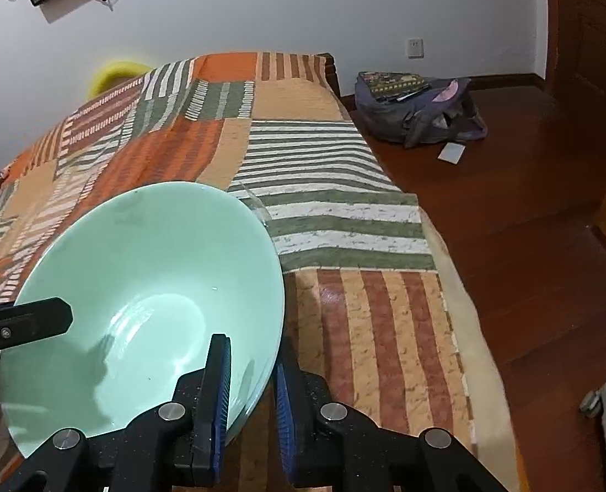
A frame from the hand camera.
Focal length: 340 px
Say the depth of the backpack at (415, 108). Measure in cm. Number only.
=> 110.3
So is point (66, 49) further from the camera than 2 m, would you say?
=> no
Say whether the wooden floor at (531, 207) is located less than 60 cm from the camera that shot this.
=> no
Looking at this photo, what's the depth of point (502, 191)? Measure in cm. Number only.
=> 103.4
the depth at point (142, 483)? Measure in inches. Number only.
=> 1.8
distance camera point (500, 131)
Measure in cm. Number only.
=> 124.8
